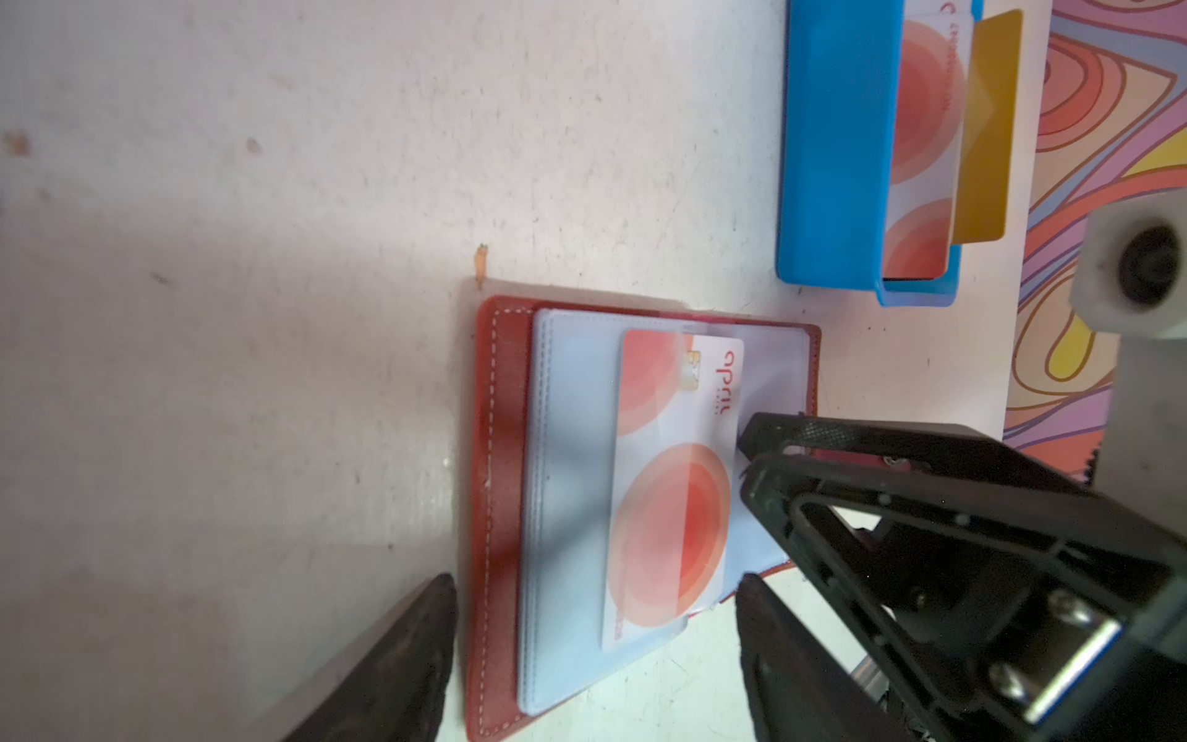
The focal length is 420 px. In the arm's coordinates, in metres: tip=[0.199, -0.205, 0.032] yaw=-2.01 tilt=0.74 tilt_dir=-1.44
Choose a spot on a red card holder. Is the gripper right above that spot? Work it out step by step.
Red card holder: at (496, 717)
Where the gripper would land: (560, 575)
Error right in the picture ~ -0.016 m
Error up in the picture ~ -0.030 m
Picture right, in the arm's axes = (cos(yaw), sin(yaw)) = (cos(-2.01), sin(-2.01)) = (-0.425, -0.905)
Picture up, in the arm's axes = (-sin(yaw), cos(yaw)) = (0.905, -0.425)
Move = error right * picture right + error up * picture up = -0.016 * (-0.425, -0.905) + (-0.030) * (0.905, -0.425) = (-0.020, 0.027) m
Goal = tip + move = (0.199, -0.205) + (-0.020, 0.027) = (0.179, -0.178) m
Distance to move = sqrt((-0.020)**2 + 0.027**2) = 0.034 m
Lined up (within 0.02 m)? 0.034 >= 0.02, so no
